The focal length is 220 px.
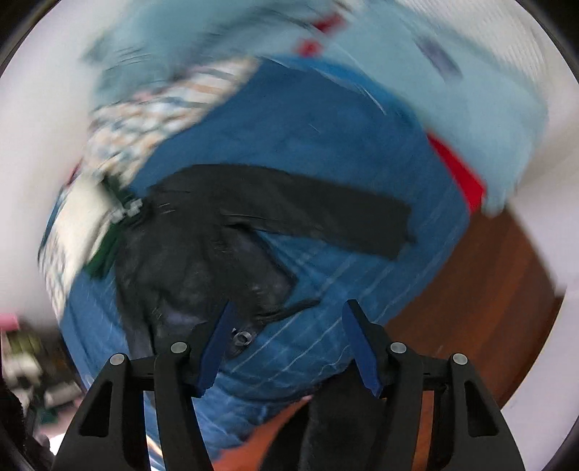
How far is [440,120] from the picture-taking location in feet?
1.228

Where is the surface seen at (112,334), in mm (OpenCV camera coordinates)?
(-603, 305, 527)

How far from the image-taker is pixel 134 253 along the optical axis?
536 millimetres

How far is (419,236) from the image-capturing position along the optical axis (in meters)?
0.371

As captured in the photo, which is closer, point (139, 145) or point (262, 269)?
point (262, 269)

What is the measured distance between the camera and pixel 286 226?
443 mm

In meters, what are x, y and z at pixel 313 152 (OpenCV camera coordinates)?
(0.054, -0.199, 0.453)

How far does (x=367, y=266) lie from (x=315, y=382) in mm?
273

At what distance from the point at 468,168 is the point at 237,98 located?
0.650 metres

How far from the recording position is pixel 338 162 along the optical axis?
17.14 inches

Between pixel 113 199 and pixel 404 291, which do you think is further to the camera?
pixel 113 199

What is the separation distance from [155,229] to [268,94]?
48.5 cm

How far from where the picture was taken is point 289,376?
39.7cm

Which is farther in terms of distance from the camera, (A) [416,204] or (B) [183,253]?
(B) [183,253]

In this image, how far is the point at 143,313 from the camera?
1.649 feet

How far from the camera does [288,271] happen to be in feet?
1.392

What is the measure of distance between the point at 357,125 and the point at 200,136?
1.384ft
